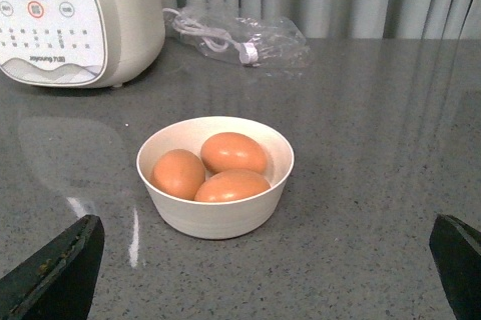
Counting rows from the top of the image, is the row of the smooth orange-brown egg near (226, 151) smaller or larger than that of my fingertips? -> smaller
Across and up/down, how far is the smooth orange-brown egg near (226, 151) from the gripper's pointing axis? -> left 0.8 cm, down 10.4 cm
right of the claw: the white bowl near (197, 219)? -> no
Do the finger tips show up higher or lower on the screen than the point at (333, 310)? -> higher
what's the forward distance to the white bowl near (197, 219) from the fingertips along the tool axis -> approximately 12.9 cm
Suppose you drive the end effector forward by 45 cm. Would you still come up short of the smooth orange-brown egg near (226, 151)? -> no
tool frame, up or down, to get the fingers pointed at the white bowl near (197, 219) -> down
